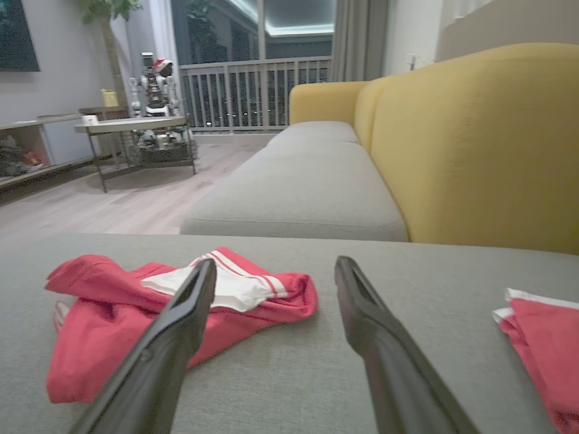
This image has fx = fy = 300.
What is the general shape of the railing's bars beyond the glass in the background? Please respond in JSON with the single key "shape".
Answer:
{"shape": "straight vertical bars"}
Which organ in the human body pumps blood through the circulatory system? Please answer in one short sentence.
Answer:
The heart pumps blood through the circulatory system.
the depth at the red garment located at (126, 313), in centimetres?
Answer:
roughly 27.4 centimeters
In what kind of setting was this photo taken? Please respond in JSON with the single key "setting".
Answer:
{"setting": "living room"}
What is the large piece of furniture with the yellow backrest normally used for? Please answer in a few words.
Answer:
Sitting or lounging
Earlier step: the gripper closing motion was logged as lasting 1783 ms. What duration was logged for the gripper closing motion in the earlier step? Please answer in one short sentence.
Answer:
The gripper closing motion was logged as lasting 1783 ms.
